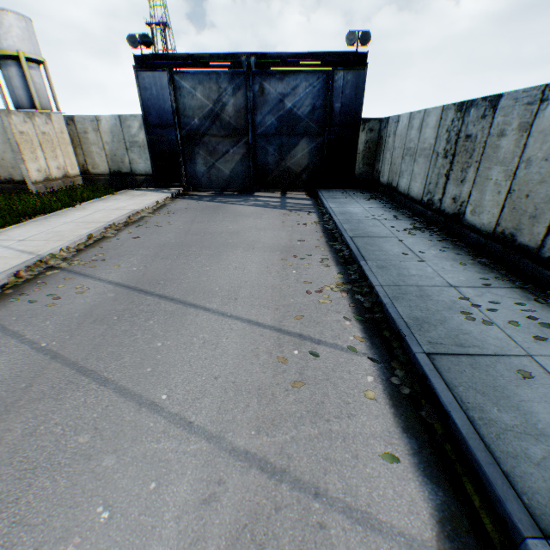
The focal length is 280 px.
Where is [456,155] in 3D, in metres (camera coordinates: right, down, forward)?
(5.04, -3.30, 7.63)

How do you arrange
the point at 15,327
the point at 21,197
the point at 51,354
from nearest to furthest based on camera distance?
the point at 51,354, the point at 15,327, the point at 21,197

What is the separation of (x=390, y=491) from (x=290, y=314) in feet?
9.18

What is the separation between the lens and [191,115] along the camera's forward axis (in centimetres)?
1409

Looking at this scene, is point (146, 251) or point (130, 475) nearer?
point (130, 475)

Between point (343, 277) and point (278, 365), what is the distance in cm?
302

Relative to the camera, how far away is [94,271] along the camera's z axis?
6.32 m

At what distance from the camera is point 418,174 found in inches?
387

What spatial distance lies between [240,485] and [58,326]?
3.97m

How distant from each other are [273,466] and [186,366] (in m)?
1.72

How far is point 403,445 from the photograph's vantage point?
9.02 ft

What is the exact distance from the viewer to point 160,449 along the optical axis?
8.91ft

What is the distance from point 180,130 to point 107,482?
1567 cm

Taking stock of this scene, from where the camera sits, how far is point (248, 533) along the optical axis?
2.14 m

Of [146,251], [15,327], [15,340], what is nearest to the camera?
[15,340]

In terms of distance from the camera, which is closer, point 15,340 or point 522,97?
point 15,340

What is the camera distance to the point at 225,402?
3199 millimetres

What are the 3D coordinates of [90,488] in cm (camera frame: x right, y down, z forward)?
(-162, 188, 242)

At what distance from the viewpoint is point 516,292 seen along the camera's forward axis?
5066mm

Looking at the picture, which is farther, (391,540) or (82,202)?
(82,202)

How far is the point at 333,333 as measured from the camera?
14.2 ft

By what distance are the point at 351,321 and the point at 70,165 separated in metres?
17.3

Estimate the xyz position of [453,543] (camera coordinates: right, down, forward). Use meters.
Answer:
(1.35, 2.04, 2.09)
